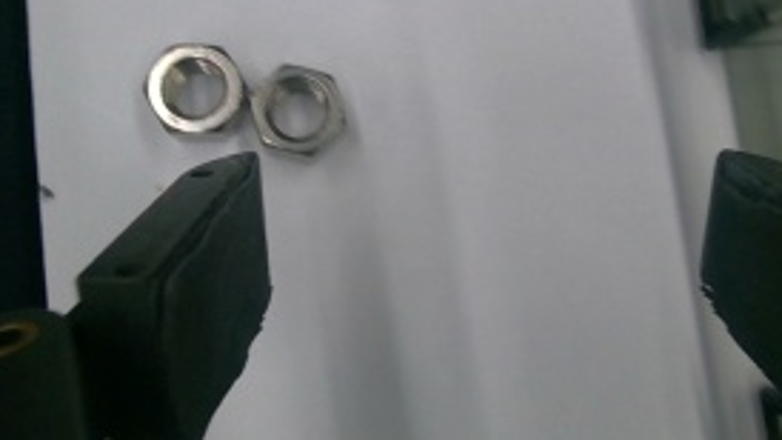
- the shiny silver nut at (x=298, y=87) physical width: 2.1 cm
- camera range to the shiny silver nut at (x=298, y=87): 15.4 cm
